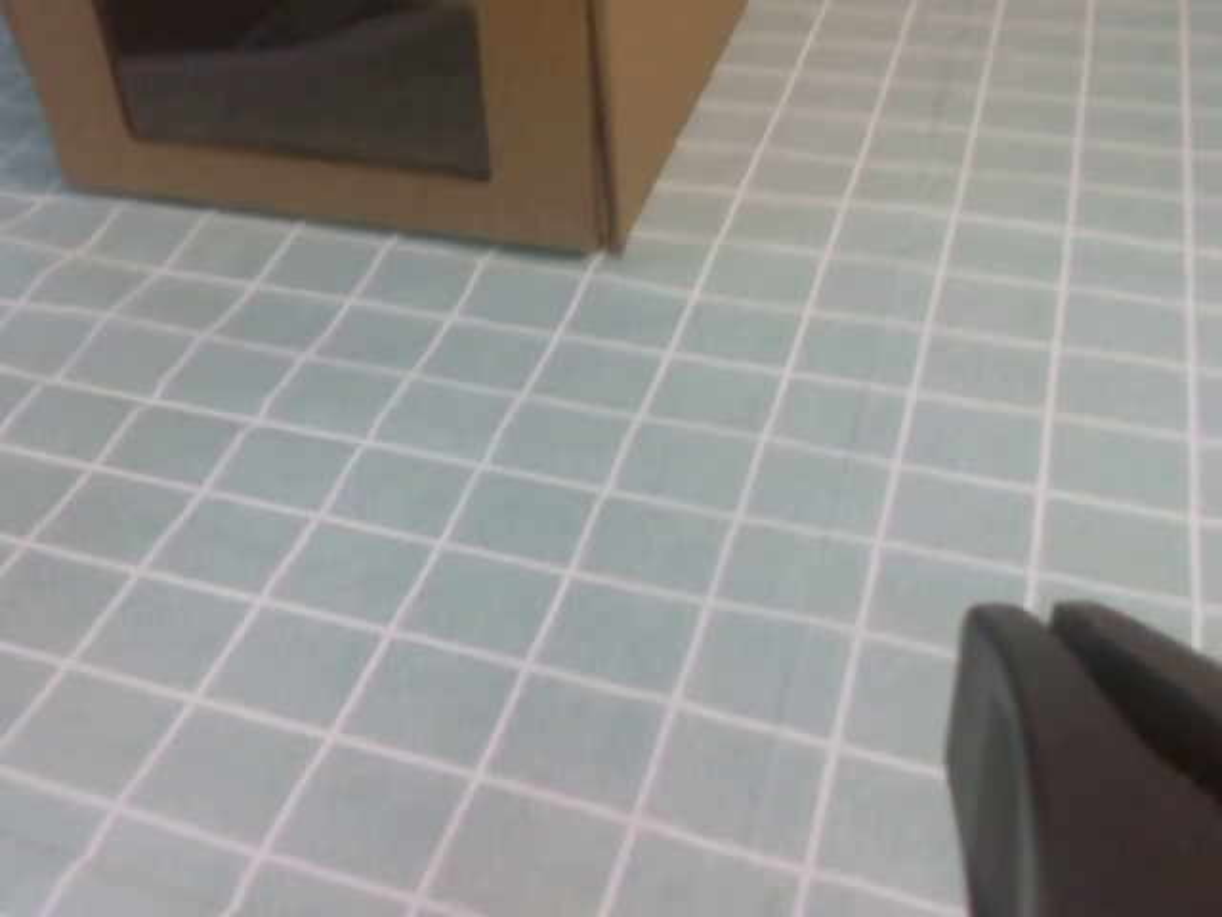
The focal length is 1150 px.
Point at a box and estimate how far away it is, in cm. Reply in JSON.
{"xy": [485, 119], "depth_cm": 48.8}
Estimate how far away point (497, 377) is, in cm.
46.7
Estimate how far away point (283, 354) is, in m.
0.486
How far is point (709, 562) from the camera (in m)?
0.389
